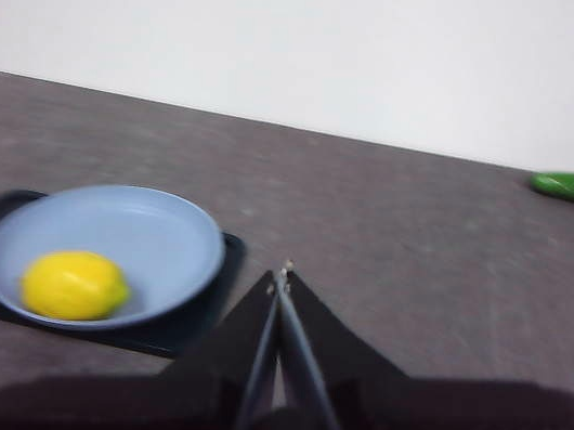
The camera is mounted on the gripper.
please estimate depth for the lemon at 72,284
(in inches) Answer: 13.9
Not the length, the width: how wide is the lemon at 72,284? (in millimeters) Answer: 50
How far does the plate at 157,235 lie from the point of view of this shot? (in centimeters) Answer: 48.5
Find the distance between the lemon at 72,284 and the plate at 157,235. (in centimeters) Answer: 13.7
